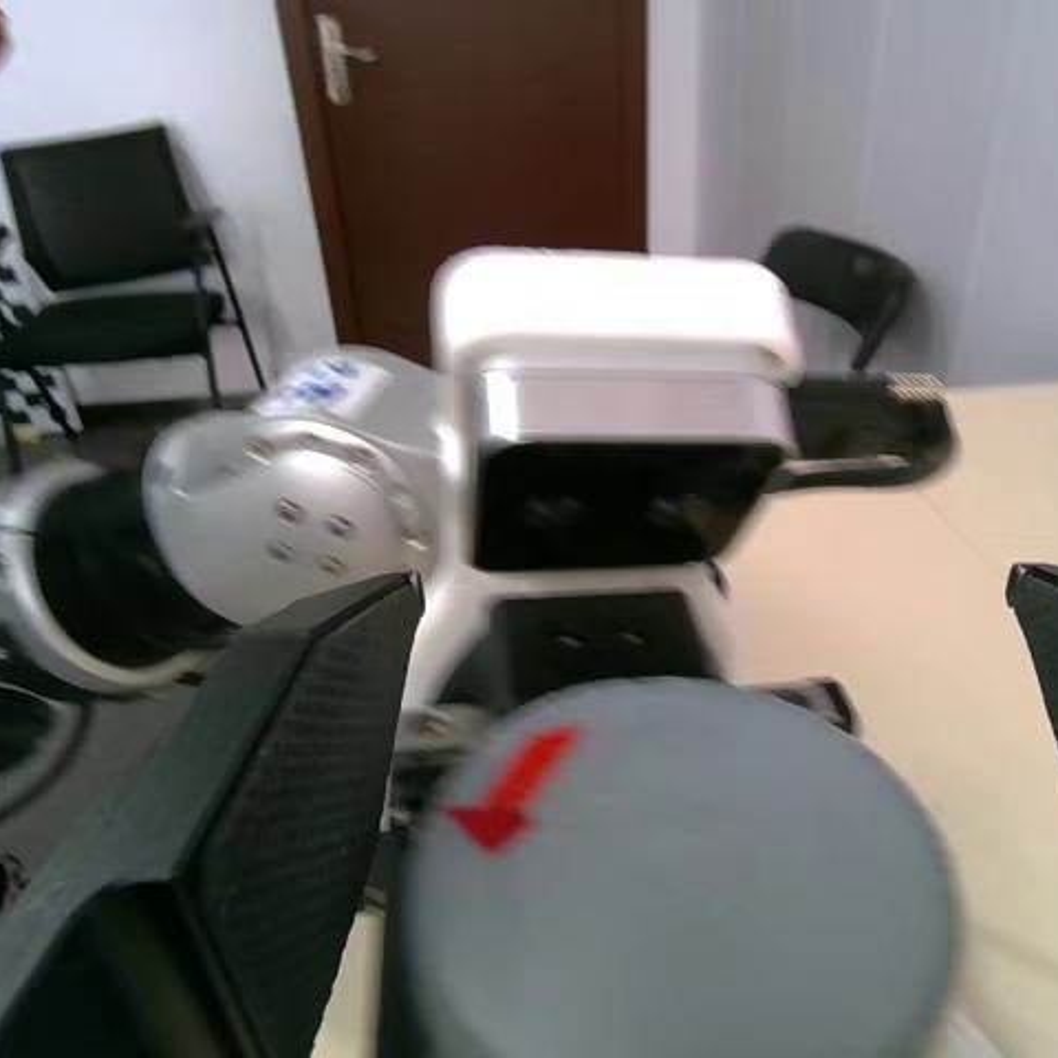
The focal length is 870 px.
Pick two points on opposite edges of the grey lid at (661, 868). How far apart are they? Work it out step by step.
Actual size ≈ 5.2 cm
Endpoints: (411, 868), (944, 868)
Size in the image = 944 − 411 = 533 px
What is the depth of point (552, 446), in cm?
10.8
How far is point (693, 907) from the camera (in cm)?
7.3
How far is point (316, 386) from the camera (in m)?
0.22
